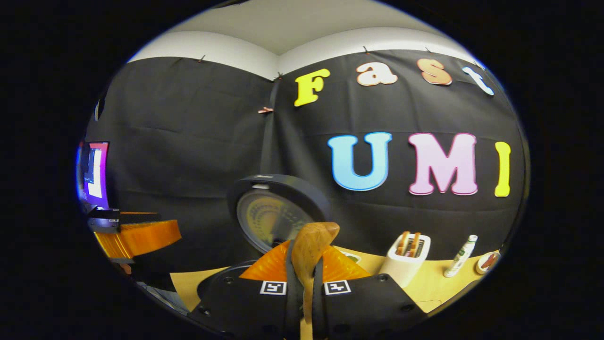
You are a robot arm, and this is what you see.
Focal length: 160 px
The photo places point (374, 165) at a depth of 65 cm.
Of the pair point (424, 164) and point (279, 61), the one farther out is point (279, 61).
For point (292, 280) versus point (238, 106), closer to the camera is point (292, 280).
The camera's distance to point (283, 281) comes out to 7 cm.
Point (385, 173) is at a depth of 61 cm.
Point (283, 281) and point (279, 61) are 174 cm apart.
